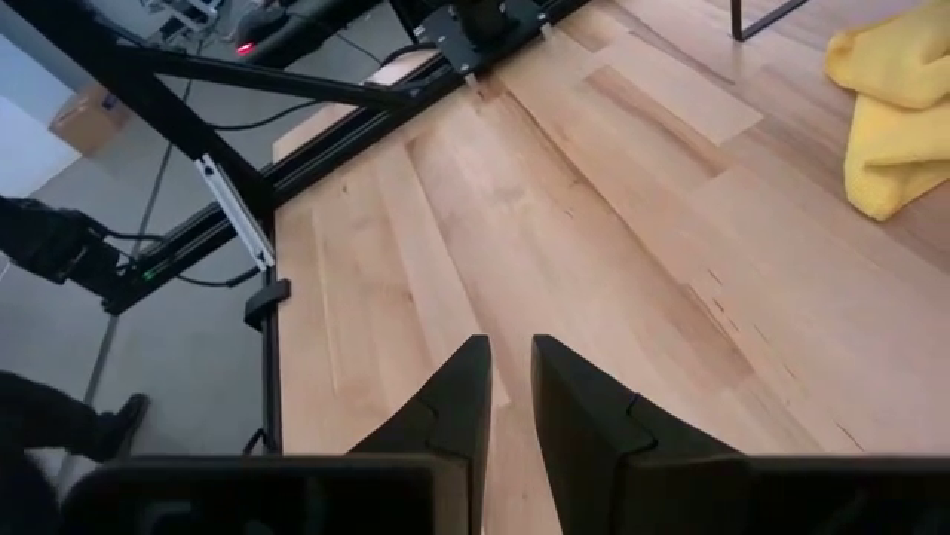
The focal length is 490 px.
Question: Checking: how far is the yellow cloth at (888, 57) from my camera right now in mm? Number only.
Answer: 314

Question: I'm trying to aim at the yellow cloth — tell me the sideways and up/down shift. (Unit: mm) Number only. Positive means right and down.
Answer: [+259, -76]

